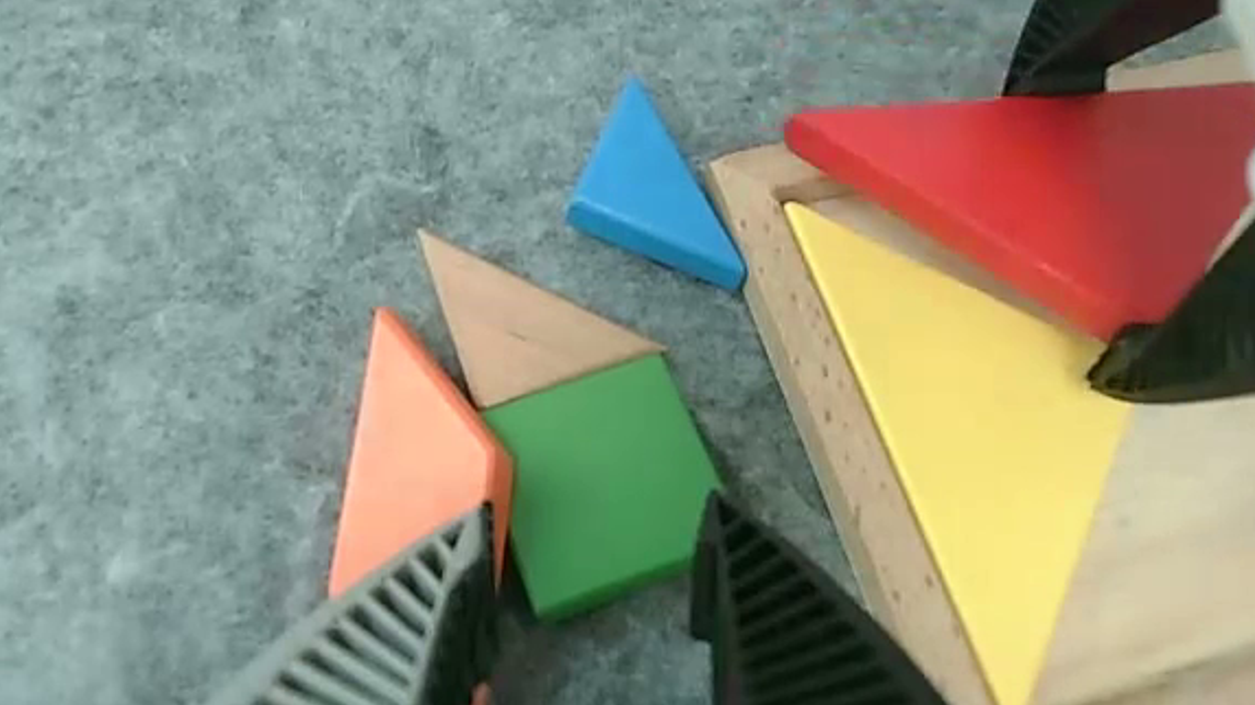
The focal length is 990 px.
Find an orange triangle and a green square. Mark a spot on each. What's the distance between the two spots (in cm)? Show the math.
Orange triangle: pixel (415, 447), depth ≈ 15.0 cm
Green square: pixel (599, 484), depth ≈ 15.3 cm
Gap across the image ≈ 2.8 cm
Depth gap = 15.3 - 15.0 = 0.3 cm
Total distance = √(gap across the image² + depth gap²) = √(2.8² + 0.3²) = 2.8 cm
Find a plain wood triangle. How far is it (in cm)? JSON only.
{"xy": [524, 318], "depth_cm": 16.6}
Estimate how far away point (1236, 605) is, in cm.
16.0
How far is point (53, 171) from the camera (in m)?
0.18
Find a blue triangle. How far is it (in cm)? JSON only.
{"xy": [653, 198], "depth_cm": 17.5}
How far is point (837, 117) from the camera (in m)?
0.18
